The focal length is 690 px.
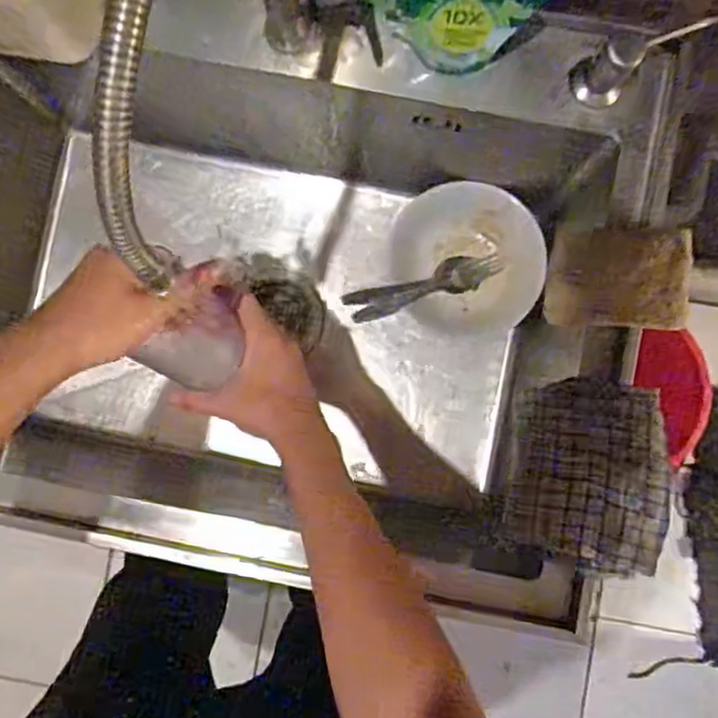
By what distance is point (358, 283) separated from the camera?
2.444ft

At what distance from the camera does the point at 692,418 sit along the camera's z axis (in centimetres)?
101.4

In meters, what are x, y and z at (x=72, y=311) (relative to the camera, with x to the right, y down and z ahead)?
(-0.169, -0.028, 0.405)

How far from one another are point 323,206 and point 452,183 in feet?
0.47

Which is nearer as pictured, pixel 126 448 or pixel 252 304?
pixel 252 304

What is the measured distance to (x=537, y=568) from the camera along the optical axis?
52.4 cm

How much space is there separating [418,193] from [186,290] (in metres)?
0.33

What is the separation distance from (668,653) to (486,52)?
1188 millimetres

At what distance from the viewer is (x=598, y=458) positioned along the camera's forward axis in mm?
499

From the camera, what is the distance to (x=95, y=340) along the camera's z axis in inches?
16.43

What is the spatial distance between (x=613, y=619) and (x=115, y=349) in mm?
1170

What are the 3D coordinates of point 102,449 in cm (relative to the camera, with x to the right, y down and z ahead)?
(-27.6, 9.8, 73.9)

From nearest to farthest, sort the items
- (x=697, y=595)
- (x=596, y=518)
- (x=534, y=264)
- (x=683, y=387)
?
1. (x=596, y=518)
2. (x=534, y=264)
3. (x=683, y=387)
4. (x=697, y=595)

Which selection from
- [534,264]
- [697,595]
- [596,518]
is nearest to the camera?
[596,518]

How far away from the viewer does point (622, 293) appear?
516 mm

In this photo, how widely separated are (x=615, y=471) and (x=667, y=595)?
960 millimetres

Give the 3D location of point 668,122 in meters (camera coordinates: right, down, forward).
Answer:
(0.235, -0.180, 0.523)

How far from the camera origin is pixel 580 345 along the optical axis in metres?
0.53

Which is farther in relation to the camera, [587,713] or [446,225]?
[587,713]

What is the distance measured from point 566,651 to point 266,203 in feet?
3.21

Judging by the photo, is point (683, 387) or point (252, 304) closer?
point (252, 304)

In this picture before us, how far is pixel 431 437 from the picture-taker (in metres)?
0.74

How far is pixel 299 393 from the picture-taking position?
1.742 ft
